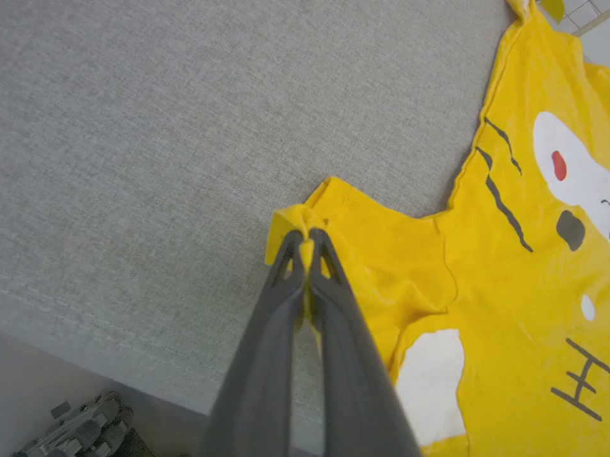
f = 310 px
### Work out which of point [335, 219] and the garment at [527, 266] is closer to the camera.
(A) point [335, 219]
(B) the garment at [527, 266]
A

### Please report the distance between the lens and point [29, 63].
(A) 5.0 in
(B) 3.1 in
A

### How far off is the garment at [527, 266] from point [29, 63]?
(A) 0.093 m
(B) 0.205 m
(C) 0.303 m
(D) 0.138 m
C

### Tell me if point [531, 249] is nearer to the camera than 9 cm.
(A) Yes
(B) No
B

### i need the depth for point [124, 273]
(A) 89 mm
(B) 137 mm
B

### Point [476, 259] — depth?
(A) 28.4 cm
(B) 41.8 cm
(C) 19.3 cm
C

